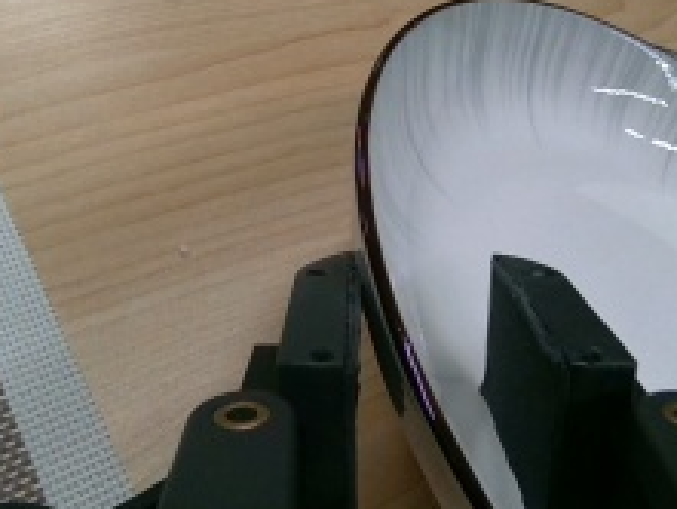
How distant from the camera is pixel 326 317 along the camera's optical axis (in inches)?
3.41

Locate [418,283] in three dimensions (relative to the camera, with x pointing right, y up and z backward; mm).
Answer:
(18, -7, -151)

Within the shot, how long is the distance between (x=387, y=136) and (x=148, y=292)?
0.066 meters

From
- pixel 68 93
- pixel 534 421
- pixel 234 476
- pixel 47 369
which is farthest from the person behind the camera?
pixel 68 93

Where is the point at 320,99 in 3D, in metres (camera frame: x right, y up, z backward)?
(-0.005, 0.048, -0.210)

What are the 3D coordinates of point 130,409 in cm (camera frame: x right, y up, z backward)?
(-4.4, -3.3, -14.2)

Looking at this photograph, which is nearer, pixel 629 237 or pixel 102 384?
pixel 102 384

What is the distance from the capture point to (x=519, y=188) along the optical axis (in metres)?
0.189

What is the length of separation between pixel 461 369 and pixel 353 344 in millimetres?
66

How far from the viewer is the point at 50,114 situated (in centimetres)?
17.9

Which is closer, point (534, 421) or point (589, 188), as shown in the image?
point (534, 421)

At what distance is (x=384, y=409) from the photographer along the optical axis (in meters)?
0.157

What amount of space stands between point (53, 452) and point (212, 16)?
0.473 feet

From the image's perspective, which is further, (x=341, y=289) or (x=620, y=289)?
(x=620, y=289)

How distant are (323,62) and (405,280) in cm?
10.3

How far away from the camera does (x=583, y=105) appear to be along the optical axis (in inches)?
7.92

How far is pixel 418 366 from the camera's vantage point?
8.6 cm

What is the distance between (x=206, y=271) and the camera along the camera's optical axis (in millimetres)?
165

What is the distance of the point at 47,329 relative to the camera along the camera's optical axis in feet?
0.478

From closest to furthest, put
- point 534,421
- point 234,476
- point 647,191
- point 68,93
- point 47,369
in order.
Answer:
point 234,476 → point 534,421 → point 47,369 → point 68,93 → point 647,191

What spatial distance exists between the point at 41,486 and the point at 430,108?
122mm

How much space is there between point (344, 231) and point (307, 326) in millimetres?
101

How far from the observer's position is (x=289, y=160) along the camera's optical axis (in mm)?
192
